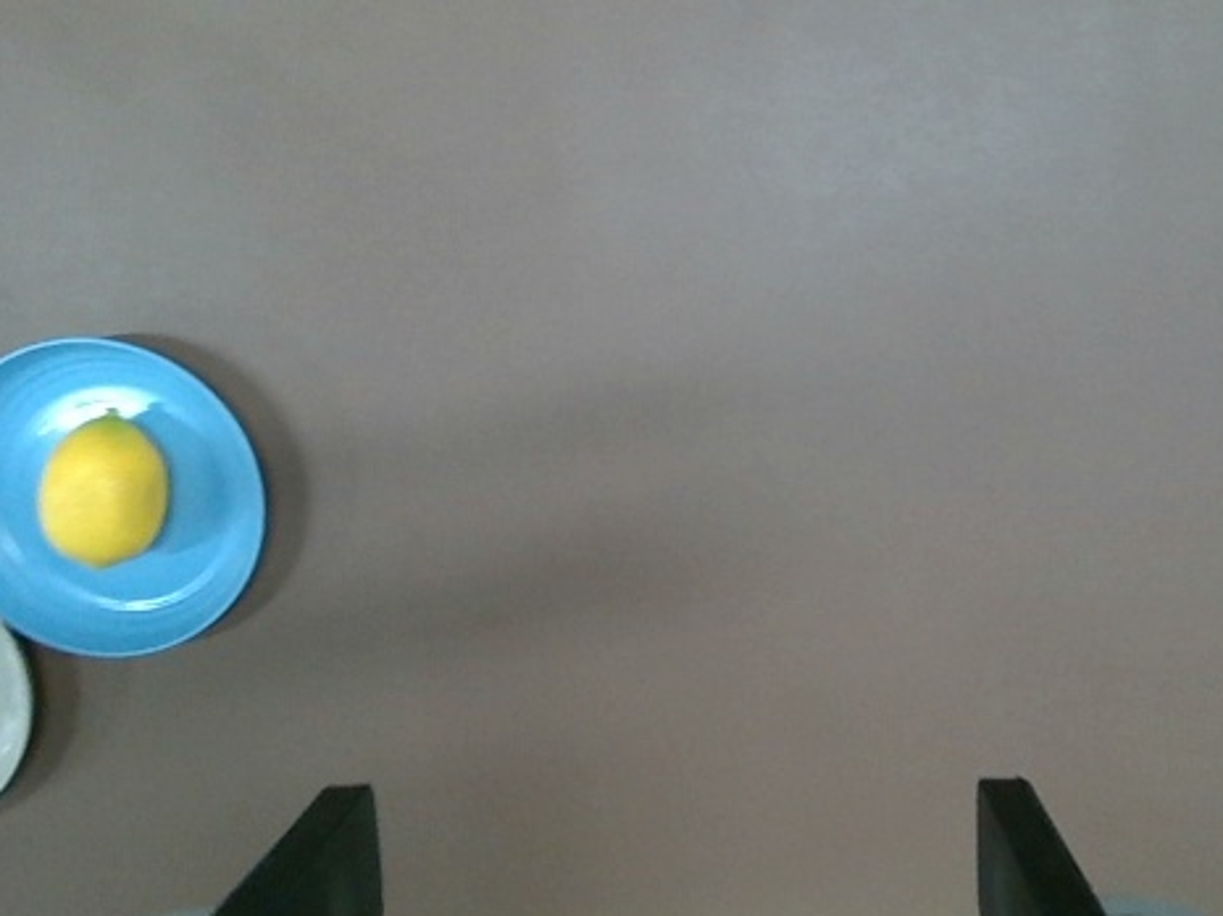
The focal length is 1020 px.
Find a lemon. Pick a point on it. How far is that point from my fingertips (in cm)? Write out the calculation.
Where the fingertips would meet: pixel (681, 796), depth: about 16.4 cm
Lemon: pixel (103, 493), depth: about 58.7 cm
Ahead = object depth - fingertip depth = 58.7 - 16.4 = 42.3 cm
Right of the fingertips: about -36.4 cm
Down from the fingertips: about -2.0 cm
Straight-line distance = sqrt(ahead^2 + right^2 + down^2) = sqrt(42.3^2 + (-36.4)^2 + (-2.0)^2) = 55.8 cm
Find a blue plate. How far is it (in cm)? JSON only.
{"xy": [193, 577], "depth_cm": 64.7}
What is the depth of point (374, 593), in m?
0.664
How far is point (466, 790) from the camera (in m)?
0.690
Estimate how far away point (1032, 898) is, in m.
0.119
